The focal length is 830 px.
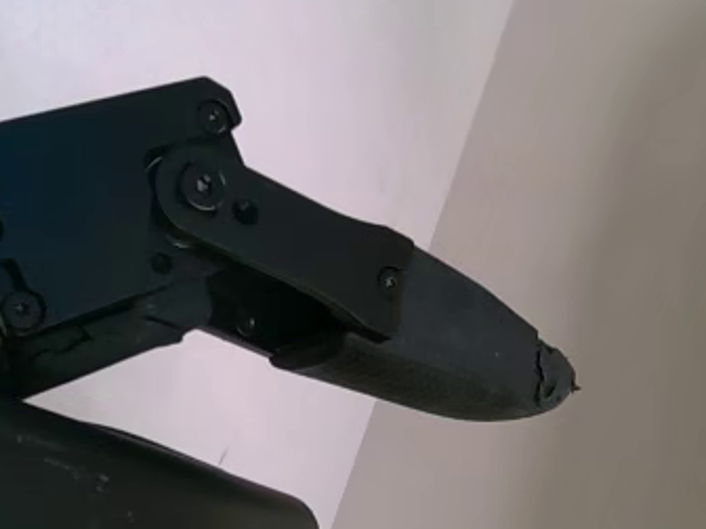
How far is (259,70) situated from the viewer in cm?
38.1

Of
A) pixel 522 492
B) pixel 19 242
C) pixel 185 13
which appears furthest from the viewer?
pixel 522 492

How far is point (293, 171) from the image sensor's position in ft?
1.42

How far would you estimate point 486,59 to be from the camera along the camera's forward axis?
73.2 cm

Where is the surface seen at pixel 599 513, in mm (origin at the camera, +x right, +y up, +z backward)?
(195, -199, -675)

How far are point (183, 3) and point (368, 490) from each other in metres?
0.45

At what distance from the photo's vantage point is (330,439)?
0.59m

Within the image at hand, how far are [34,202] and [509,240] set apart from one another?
728mm

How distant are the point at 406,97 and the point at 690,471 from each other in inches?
15.05

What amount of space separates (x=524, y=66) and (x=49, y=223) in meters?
0.82

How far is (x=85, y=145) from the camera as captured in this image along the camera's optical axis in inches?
3.11

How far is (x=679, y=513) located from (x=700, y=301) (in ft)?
0.62

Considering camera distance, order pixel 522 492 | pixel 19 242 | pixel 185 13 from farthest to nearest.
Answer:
1. pixel 522 492
2. pixel 185 13
3. pixel 19 242

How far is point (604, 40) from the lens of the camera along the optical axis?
0.86 m

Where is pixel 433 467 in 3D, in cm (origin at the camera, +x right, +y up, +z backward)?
(6.4, -16.5, -67.7)

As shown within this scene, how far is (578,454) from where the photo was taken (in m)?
0.69

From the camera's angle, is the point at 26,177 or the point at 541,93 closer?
the point at 26,177

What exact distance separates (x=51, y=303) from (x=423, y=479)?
0.63 meters

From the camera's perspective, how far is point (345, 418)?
0.60 meters

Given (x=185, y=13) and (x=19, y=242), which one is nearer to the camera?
(x=19, y=242)

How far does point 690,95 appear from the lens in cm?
83.4

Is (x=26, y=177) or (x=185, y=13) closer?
(x=26, y=177)

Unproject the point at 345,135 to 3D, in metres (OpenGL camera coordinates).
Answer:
(-0.006, 0.076, -0.493)
